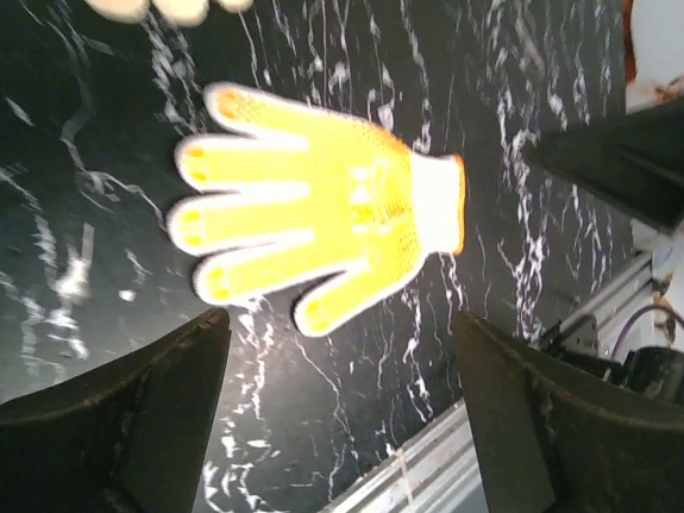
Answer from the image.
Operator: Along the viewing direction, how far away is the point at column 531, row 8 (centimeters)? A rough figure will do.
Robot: 44
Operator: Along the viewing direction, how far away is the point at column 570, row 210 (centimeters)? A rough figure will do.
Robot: 52
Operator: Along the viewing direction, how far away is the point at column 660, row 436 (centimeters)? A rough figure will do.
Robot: 5
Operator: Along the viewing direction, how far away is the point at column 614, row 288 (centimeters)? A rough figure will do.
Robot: 61
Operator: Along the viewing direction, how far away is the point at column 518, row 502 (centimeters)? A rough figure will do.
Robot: 9
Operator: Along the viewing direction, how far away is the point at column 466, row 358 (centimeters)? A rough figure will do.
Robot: 13
